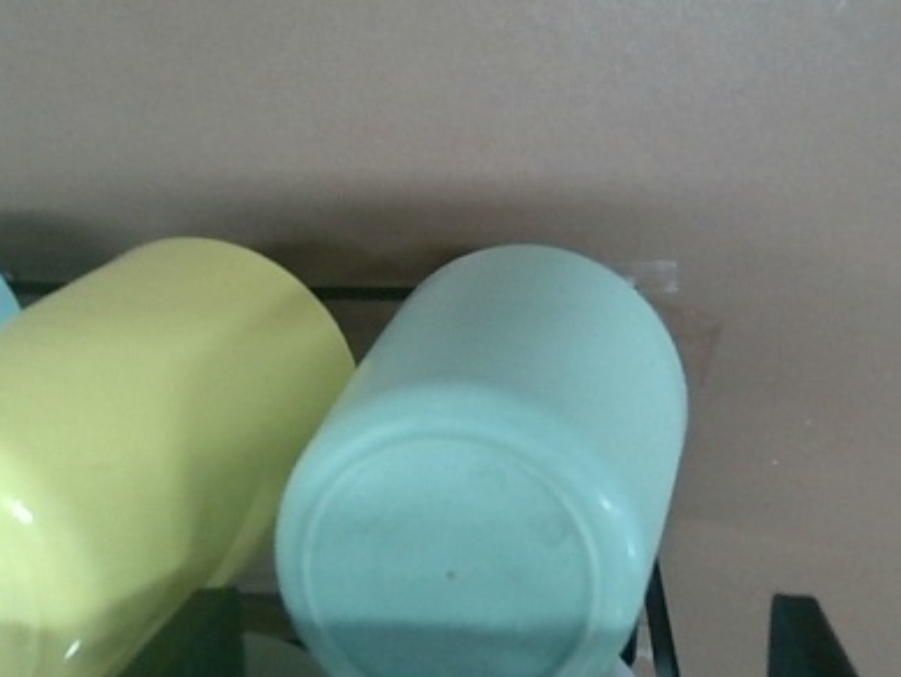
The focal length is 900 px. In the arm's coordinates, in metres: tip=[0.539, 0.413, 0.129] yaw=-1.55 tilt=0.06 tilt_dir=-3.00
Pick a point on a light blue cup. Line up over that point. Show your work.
Light blue cup: pixel (473, 506)
Where the gripper would land: (516, 615)
Error right in the image ≈ -0.005 m
Error up in the image ≈ 0.031 m
Image right, in the arm's axes = (cos(yaw), sin(yaw)) = (cos(-1.55), sin(-1.55)) = (0.021, -1.000)
Image up, in the arm's axes = (-sin(yaw), cos(yaw)) = (1.000, 0.021)
Move = error right × image right + error up × image up = -0.005 × (0.021, -1.000) + 0.031 × (1.000, 0.021) = (0.031, 0.006) m
New position = tip + move = (0.539, 0.413) + (0.031, 0.006) = (0.570, 0.419) m
Distance to move = √(0.031² + 0.006²) = 0.032 m
Lined up before moving (within 0.02 m)? 0.032 ≥ 0.02, so no
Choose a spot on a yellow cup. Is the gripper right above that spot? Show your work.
Yellow cup: pixel (38, 494)
Where the gripper would land: (516, 615)
Error right in the image ≈ -0.069 m
Error up in the image ≈ 0.035 m
Image right, in the arm's axes = (cos(yaw), sin(yaw)) = (cos(-1.55), sin(-1.55)) = (0.021, -1.000)
Image up, in the arm's axes = (-sin(yaw), cos(yaw)) = (1.000, 0.021)
Move = error right × image right + error up × image up = -0.069 × (0.021, -1.000) + 0.035 × (1.000, 0.021) = (0.034, 0.070) m
New position = tip + move = (0.539, 0.413) + (0.034, 0.070) = (0.573, 0.483) m
Distance to move = √(0.034² + 0.070²) = 0.078 m
Lined up (within 0.02 m)? 0.078 ≥ 0.02, so no
